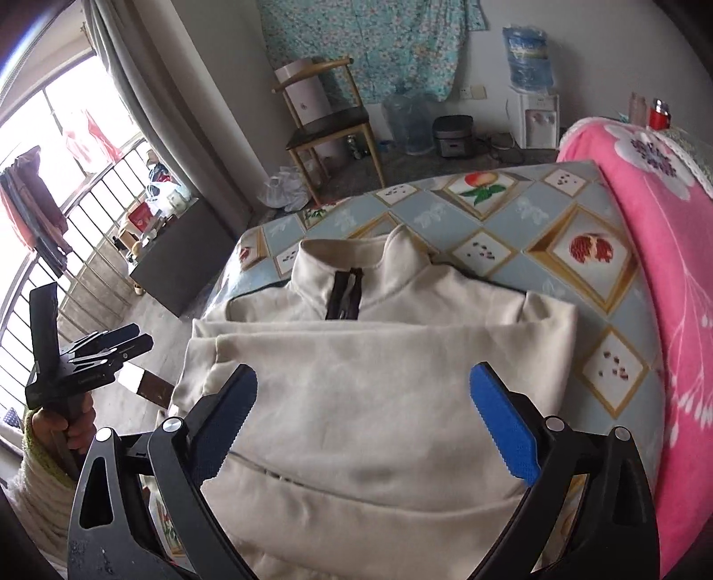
What depth would a depth sensor at the camera report for the surface at (288, 457), in centimetres? about 21.7 centimetres
Find the distance between the surface at (301, 470) and the camera. (in centimetres) about 20.3 centimetres
Where in the image do you see the cream zip-neck sweatshirt, and how far from the camera (in centimetres)? (379, 393), 23.6 centimetres
